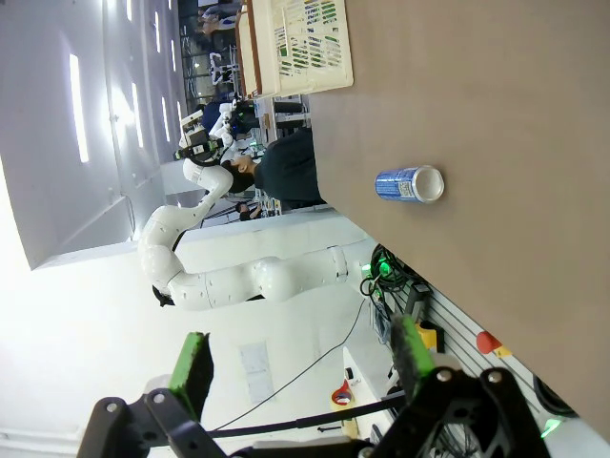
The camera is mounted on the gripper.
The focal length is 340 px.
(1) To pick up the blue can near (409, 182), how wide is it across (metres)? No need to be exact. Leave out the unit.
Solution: 0.05
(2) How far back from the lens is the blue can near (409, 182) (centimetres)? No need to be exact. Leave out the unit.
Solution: 45
